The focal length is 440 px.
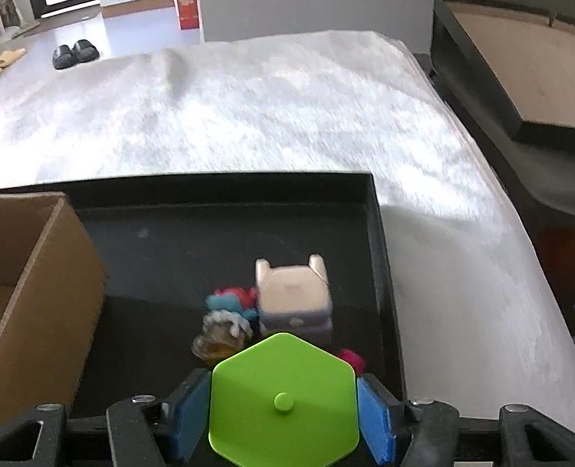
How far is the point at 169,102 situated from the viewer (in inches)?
21.49

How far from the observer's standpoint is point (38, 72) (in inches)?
75.71

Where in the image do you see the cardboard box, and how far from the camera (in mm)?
(37, 287), 210 mm

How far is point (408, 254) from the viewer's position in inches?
13.09

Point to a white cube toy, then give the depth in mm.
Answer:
[293, 293], 261 mm

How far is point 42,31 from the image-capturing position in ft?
8.22

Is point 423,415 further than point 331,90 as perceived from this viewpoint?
No

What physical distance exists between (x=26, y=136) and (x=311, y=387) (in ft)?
1.88

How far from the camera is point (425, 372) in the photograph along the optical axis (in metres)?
0.26

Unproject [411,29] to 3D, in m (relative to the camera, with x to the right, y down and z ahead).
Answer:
(0.492, -0.825, 1.577)

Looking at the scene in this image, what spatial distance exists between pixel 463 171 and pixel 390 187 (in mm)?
80

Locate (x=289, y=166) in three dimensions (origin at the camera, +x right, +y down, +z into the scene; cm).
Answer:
(0.2, -6.5, 42.4)

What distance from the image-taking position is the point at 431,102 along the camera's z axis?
0.50 metres

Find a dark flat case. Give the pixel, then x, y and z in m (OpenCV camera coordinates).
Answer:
(544, 58), at (0.419, -0.299, 0.592)

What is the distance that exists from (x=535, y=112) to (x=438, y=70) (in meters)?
0.23

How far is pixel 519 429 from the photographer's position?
7.3 cm

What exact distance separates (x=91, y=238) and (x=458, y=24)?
0.59 meters

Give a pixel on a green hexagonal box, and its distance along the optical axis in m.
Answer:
(284, 411), 0.121 m

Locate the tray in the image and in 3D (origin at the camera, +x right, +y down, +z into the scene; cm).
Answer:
(367, 252), at (6.2, 1.4, 33.7)

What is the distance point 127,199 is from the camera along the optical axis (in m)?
0.37

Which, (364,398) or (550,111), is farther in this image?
(550,111)

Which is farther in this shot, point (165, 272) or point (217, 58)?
point (217, 58)
